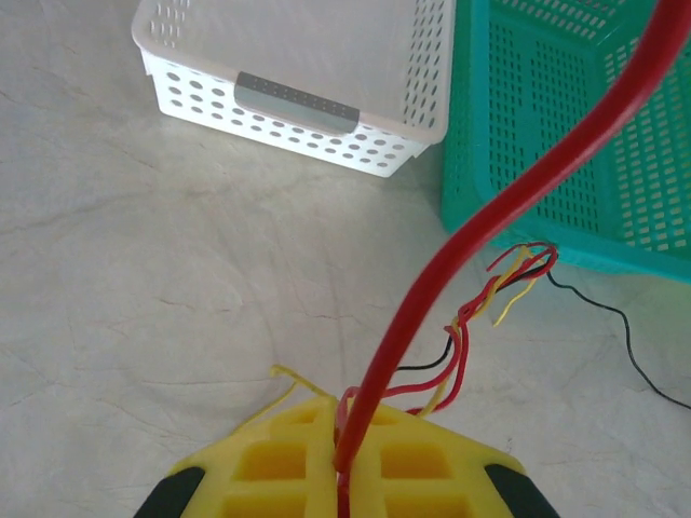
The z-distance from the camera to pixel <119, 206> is 29.6 cm.
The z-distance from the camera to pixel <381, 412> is 8.2 cm.
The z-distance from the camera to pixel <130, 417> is 26.3 cm.
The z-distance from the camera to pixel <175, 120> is 32.6 cm.
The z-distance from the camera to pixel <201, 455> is 6.7 cm.
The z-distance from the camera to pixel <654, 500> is 36.0 cm.
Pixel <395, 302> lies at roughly 33.9 cm from the camera.
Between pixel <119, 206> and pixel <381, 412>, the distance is 27.7 cm.
